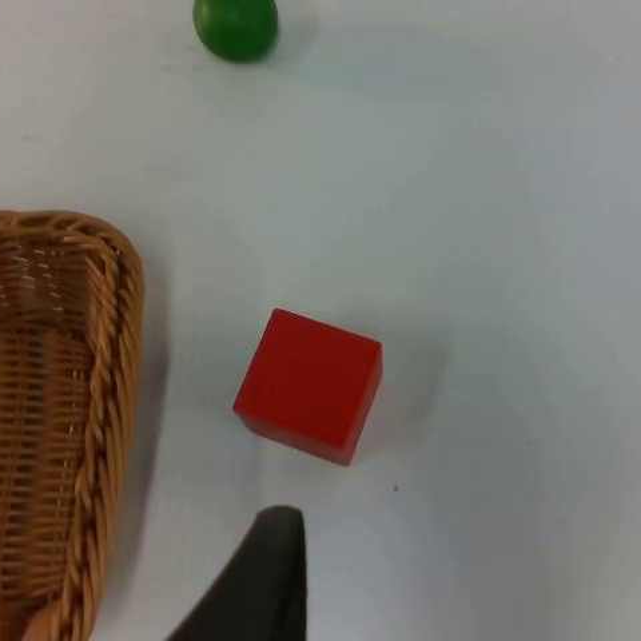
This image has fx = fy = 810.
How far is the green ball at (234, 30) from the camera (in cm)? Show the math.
True size: about 4.1 cm
Edges: (196, 30), (277, 30)
Size in pixels = 277 - 196 = 81 px
Depth = focal length * true size / size in pixels = 810 * 4.1 / 81 = 41.0 cm
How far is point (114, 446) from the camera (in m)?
0.315
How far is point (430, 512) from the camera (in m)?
0.365
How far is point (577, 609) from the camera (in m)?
0.349
